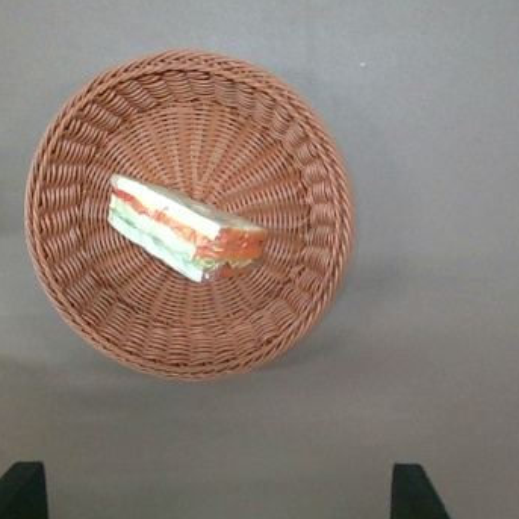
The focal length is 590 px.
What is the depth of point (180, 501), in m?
0.644
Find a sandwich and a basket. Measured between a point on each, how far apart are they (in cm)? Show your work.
Sandwich: pixel (183, 227), depth ≈ 46.7 cm
Basket: pixel (80, 292), depth ≈ 55.7 cm
Offset across the image ≈ 12.3 cm
Depth offset = 55.7 - 46.7 = 9.0 cm
Total distance = sqrt(offset across the image^2 + depth offset^2) = sqrt(12.3^2 + 9.0^2) = 15.2 cm
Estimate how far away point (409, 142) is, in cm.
56.2
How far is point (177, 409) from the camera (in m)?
0.620
